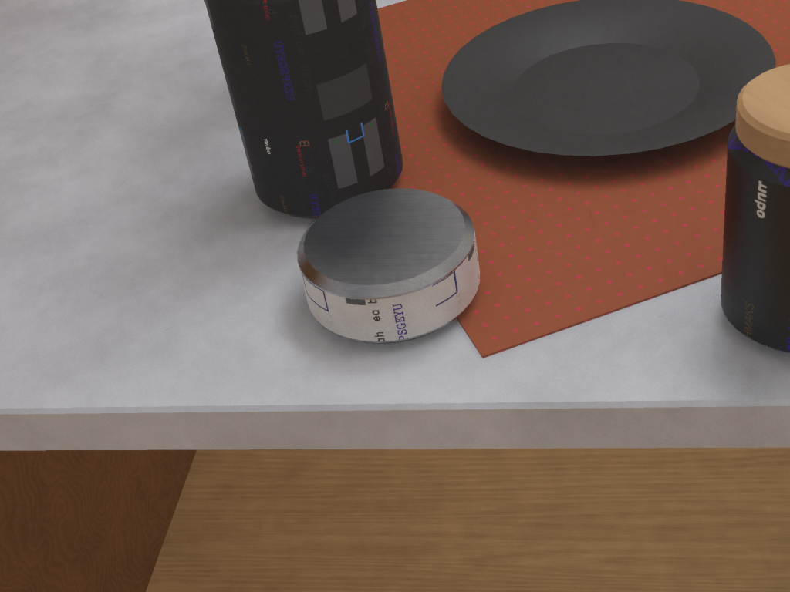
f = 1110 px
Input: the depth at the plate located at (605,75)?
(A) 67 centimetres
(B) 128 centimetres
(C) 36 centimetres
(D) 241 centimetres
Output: (A)
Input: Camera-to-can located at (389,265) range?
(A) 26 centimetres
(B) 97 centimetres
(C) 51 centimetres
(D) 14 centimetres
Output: (C)
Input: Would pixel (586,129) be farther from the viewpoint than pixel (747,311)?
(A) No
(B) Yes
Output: (B)
